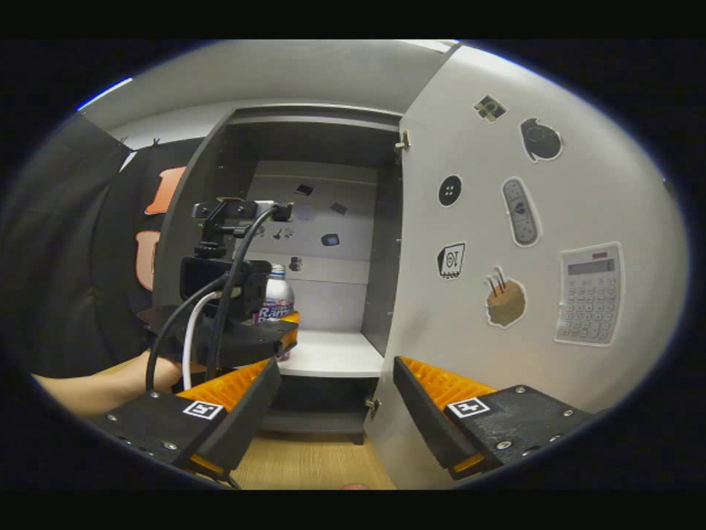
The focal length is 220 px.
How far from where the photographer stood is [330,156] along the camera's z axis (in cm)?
56.5

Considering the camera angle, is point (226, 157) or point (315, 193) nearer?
point (226, 157)

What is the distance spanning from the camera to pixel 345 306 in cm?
60.5

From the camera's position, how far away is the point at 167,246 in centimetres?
24.4

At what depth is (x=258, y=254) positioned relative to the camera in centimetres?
57.4

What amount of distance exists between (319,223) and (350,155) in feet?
0.798

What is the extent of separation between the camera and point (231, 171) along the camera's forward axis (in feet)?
1.373

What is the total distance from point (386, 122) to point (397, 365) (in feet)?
1.650

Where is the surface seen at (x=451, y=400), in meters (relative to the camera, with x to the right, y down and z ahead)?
(0.050, 0.072, 0.078)

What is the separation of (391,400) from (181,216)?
47.7 centimetres

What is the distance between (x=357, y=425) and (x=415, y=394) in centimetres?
40.4

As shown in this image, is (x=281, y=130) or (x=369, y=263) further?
(x=369, y=263)

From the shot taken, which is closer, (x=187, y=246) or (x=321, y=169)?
(x=187, y=246)

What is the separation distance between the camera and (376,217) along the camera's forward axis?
606mm

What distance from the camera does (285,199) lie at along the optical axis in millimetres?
590

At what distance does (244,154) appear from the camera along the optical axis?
45.9 cm

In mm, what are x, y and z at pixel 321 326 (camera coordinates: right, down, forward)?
(-87, 192, 592)
